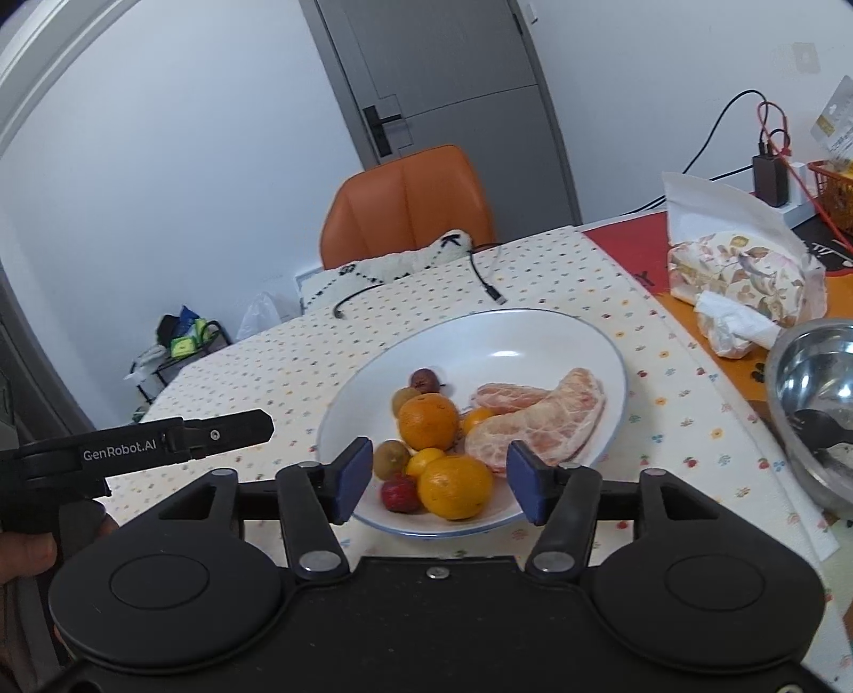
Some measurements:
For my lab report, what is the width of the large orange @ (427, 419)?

Roughly 3.9 cm

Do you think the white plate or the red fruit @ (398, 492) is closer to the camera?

The red fruit

